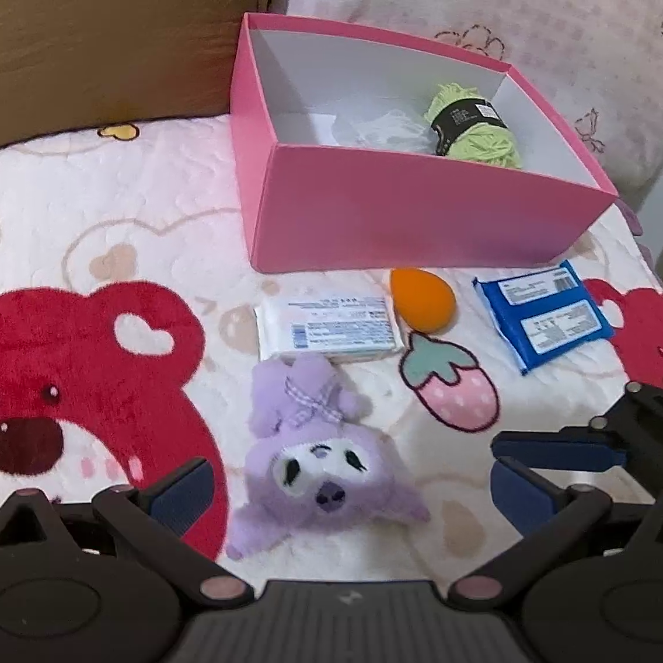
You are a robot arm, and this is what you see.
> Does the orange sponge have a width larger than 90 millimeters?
no
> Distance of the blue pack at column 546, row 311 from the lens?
approximately 330 millimeters
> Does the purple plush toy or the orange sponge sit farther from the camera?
the orange sponge
